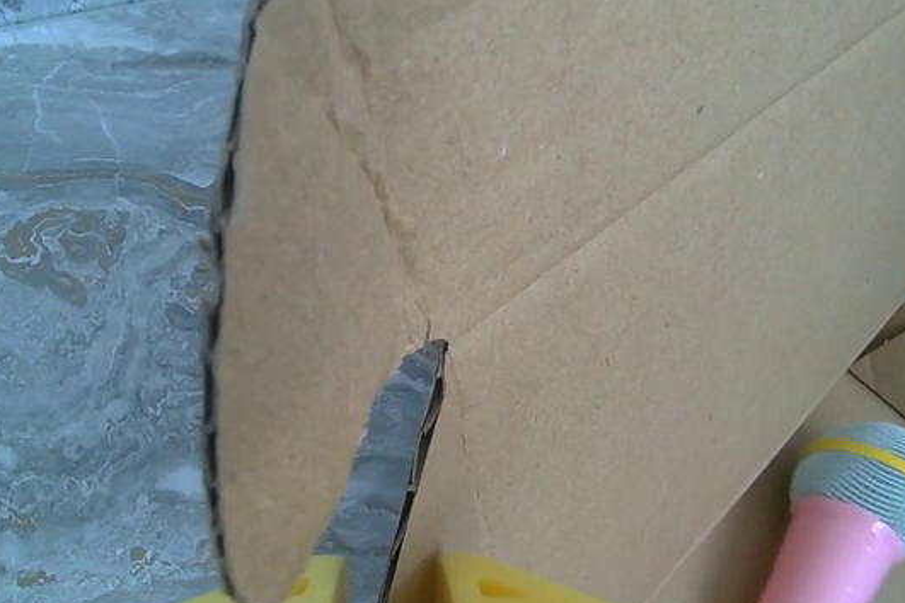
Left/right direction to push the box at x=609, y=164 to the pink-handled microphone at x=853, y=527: right.
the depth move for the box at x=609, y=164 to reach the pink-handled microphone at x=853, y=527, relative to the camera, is farther
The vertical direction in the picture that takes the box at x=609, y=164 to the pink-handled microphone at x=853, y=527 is down.
